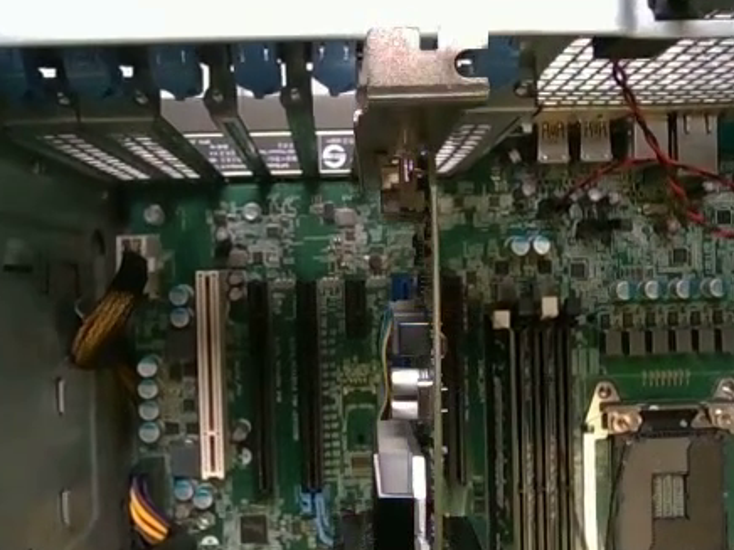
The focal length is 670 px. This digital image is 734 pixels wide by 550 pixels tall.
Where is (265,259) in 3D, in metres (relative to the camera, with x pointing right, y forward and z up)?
(-0.044, 0.285, 0.006)

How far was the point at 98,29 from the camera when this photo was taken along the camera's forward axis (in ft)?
0.438

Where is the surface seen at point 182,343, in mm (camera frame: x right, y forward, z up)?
(-78, 278, -29)

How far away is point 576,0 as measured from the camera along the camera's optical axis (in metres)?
0.139

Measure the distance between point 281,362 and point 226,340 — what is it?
0.026 m

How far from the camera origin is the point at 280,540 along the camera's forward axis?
0.925 feet

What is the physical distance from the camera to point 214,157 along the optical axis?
23.7 centimetres

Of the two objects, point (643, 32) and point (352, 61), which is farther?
point (352, 61)

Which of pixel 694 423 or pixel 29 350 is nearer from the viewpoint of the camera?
pixel 29 350

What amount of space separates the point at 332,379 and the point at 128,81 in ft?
0.511

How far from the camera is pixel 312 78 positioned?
7.04 inches

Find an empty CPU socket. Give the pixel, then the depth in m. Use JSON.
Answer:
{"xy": [672, 490], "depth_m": 0.292}

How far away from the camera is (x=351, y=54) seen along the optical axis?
0.545 feet

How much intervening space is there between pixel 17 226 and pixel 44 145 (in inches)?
1.01

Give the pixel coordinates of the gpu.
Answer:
(404, 377)

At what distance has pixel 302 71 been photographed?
0.579 feet

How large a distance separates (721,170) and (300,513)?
239 millimetres

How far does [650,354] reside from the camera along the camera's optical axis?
0.961 feet

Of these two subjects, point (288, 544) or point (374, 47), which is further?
point (288, 544)
